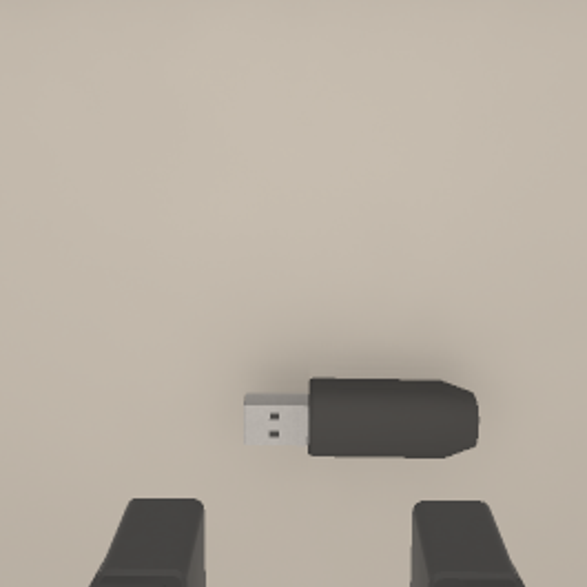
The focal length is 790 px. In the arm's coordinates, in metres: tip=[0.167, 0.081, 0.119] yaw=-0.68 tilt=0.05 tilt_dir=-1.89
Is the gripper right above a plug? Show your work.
Plug: at (366, 419)
Where the gripper would land: (305, 416)
Offset right in the picture ≈ 0.011 m
Offset up in the picture ≈ 0.001 m
Picture right, in the arm's axes = (cos(yaw), sin(yaw)) = (cos(-0.68), sin(-0.68)) = (0.778, -0.629)
Picture up, in the arm's axes = (-sin(yaw), cos(yaw)) = (0.629, 0.778)
Move = offset right × picture right + offset up × picture up = 0.011 × (0.778, -0.629) + 0.001 × (0.629, 0.778) = (0.009, -0.006) m
Goal = tip + move = (0.167, 0.081) + (0.009, -0.006) = (0.176, 0.075) m
Distance to move = √(0.009² + (-0.006)²) = 0.011 m
Lined up (within 0.02 m)? 0.011 < 0.02, so yes
